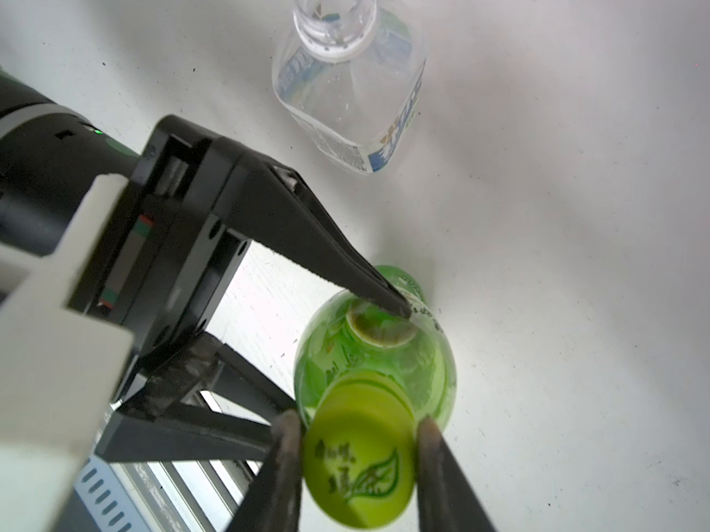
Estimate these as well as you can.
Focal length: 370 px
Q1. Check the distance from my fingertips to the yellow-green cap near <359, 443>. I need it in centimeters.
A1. 1.0

